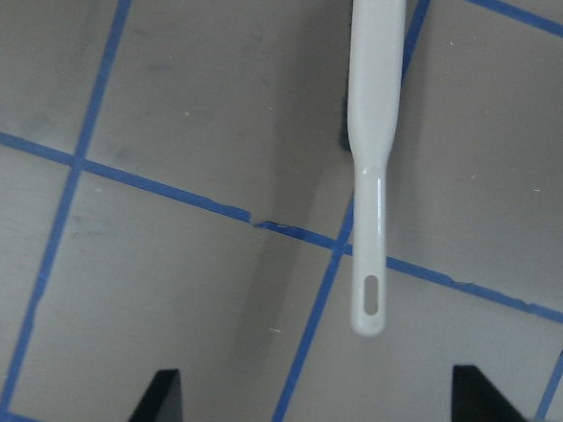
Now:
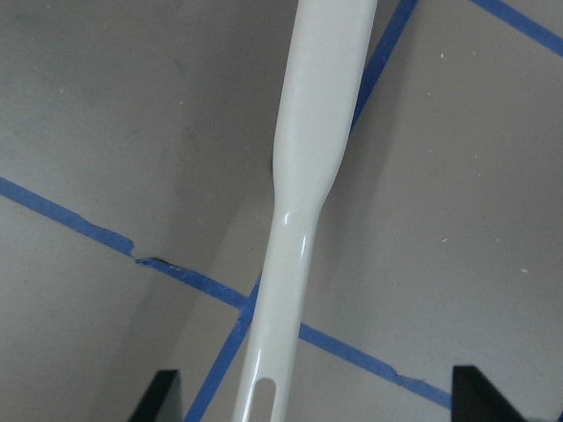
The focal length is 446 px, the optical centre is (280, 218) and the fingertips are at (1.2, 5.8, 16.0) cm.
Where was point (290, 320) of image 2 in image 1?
[380, 239]
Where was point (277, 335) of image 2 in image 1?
[373, 249]
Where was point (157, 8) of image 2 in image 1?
[244, 45]
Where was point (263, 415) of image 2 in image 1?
[373, 299]
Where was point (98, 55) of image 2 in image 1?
[208, 85]
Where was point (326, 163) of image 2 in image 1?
[387, 128]
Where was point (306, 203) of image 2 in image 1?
[377, 158]
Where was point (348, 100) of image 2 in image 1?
[396, 81]
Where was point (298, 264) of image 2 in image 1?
[379, 200]
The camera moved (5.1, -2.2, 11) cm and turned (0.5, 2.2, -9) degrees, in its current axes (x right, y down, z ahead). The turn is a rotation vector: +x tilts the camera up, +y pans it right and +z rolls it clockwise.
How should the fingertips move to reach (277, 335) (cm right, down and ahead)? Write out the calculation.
Match in image 1: (373, 249)
Lens distortion: small
Corrected for the turn = (373, 249) rotated by (-0.5, -2.2, 9) degrees = (349, 265)
Shift in x = 349 - 277 = 72 px
Pixels from centre = 349 - 280 = 69 px
Depth = (focal length * move right - pixels from centre * move ahead) / shift = (446 * 5.1 - 69 * 11) / 72 = (2274.6 - 759) / 72 = 1515.6 / 72 = 21.0 cm
Right of the camera = (x - centre x) * depth / focal length = (277 - 280) * 21.0 / 446 = -0.1 cm
Down from the camera = (y - centre y) * depth / focal length = (335 - 218) * 21.0 / 446 = 5.5 cm
Offset = (right, down, depth) - fingertips = (-0.1, 5.5, 21.0) - (1.2, 5.8, 16.0) = (-1.3, -0.3, 5.0) cm
If I closed now, would that point be between the fingertips? no
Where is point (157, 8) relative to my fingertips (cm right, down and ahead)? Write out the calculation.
Match in image 1: (244, 45)
Lens distortion: small
Corrected for the turn = (244, 45) rotated by (-0.5, -2.2, 9) degrees = (254, 44)
Shift in x = 254 - 157 = 97 px
Pixels from centre = 254 - 280 = -26 px
Depth = (focal length * move right - pixels from centre * move ahead) / shift = (446 * 5.1 - (-26) * 11) / 97 = (2274.6 - (-286)) / 97 = 2560.6 / 97 = 26.4 cm
Right of the camera = (x - centre x) * depth / focal length = (157 - 280) * 26.4 / 446 = -7.3 cm
Down from the camera = (y - centre y) * depth / focal length = (8 - 218) * 26.4 / 446 = -12.4 cm
Offset = (right, down, depth) - fingertips = (-7.3, -12.4, 26.4) - (1.2, 5.8, 16.0) = (-8.5, -18.2, 10.4) cm
If I closed now, would that point be between the fingertips? no
